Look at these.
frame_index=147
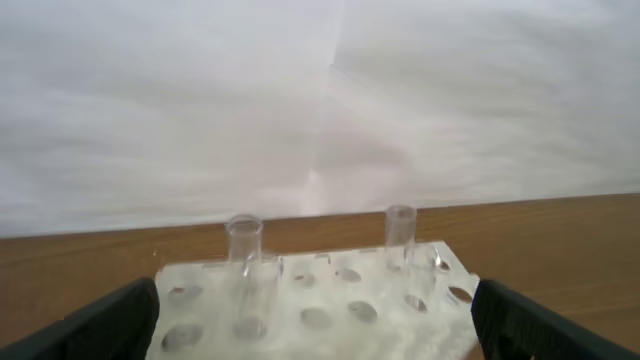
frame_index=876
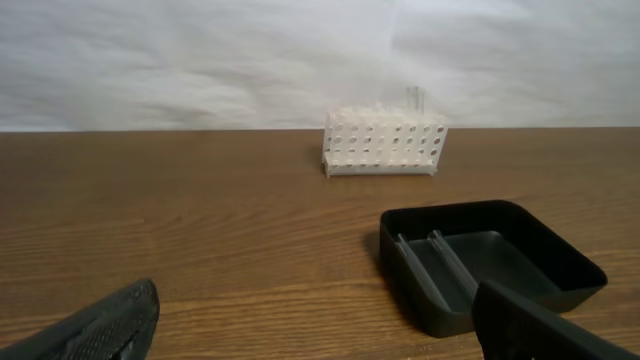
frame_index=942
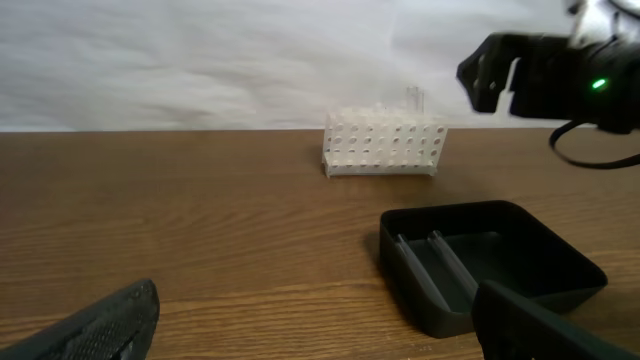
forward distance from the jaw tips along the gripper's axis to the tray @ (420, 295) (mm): 136
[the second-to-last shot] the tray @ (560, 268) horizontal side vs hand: right
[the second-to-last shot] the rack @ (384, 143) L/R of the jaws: right
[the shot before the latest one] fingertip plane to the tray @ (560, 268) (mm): 201
